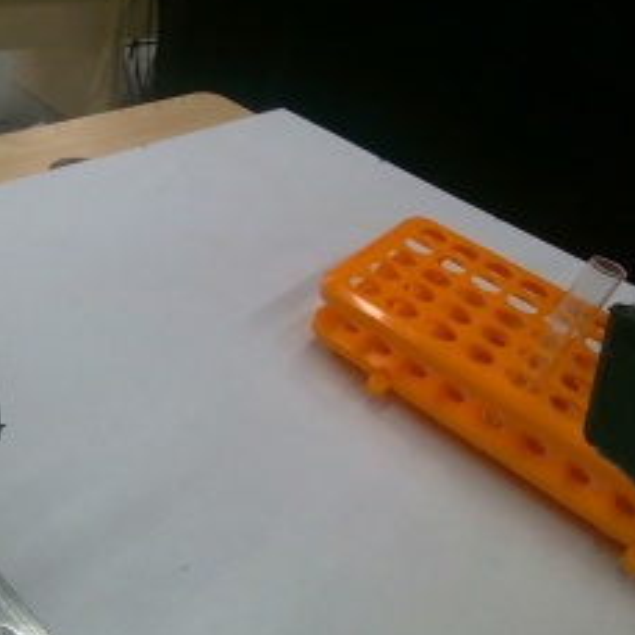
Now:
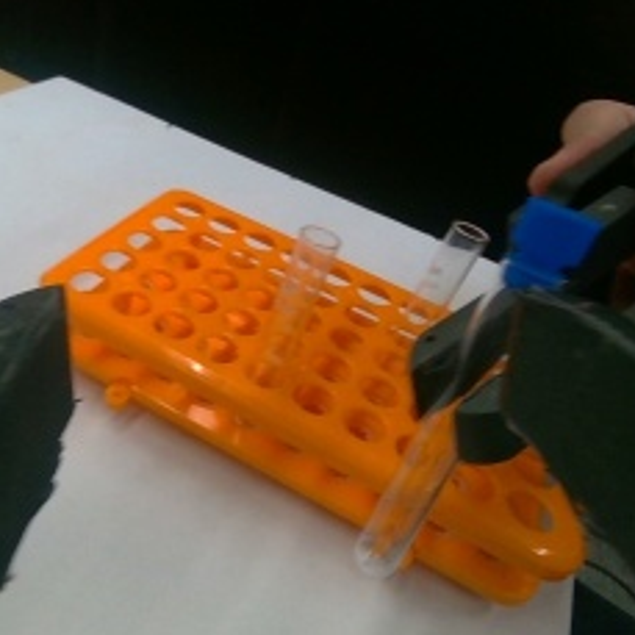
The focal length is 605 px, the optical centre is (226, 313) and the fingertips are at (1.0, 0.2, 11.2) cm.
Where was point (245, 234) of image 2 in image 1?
[484, 262]
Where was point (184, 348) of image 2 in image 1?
[450, 348]
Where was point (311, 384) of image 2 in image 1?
[563, 394]
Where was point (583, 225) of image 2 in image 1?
out of view
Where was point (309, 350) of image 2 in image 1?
[558, 368]
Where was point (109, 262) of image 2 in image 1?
[376, 270]
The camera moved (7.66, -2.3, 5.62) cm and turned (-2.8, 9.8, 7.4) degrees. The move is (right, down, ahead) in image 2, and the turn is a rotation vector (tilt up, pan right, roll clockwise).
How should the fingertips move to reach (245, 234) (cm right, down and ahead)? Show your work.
Same point in image 1: (484, 262)
Lens distortion: small
Corrected for the turn = (484, 262) rotated by (2.8, -9.8, -7.4) degrees = (360, 211)
Shift in x = 360 - 245 = 115 px
Pixels from centre = 360 - 226 = 134 px
Depth = (focal length * move right - pixels from centre * move ahead) / shift = (605 * 7.66 - 134 * 5.62) / 115 = (4634.3 - 753.08) / 115 = 3881.22 / 115 = 33.7 cm
Right of the camera = (x - centre x) * depth / focal length = (245 - 226) * 33.7 / 605 = 1.1 cm
Down from the camera = (y - centre y) * depth / focal length = (234 - 313) * 33.7 / 605 = -4.4 cm
From the fingertips = (right, down, depth) - fingertips = (1.1, -4.4, 33.7) - (1.0, 0.2, 11.2) = (0.1, -4.6, 22.5) cm
Between the fingers? no
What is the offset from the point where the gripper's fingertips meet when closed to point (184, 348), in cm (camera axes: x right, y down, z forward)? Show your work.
Same point in image 1: (450, 348)
Lens distortion: small
Corrected for the turn = (450, 348) rotated by (2.8, -9.8, -7.4) degrees = (339, 296)
Shift in x = 339 - 184 = 155 px
Pixels from centre = 339 - 226 = 113 px
Depth = (focal length * move right - pixels from centre * move ahead) / shift = (605 * 7.66 - 113 * 5.62) / 155 = (4634.3 - 635.06) / 155 = 3999.24 / 155 = 25.8 cm
Right of the camera = (x - centre x) * depth / focal length = (184 - 226) * 25.8 / 605 = -1.8 cm
Down from the camera = (y - centre y) * depth / focal length = (348 - 313) * 25.8 / 605 = 1.5 cm
From the fingertips = (right, down, depth) - fingertips = (-1.8, 1.5, 25.8) - (1.0, 0.2, 11.2) = (-2.8, 1.3, 14.6) cm
Between the fingers? no
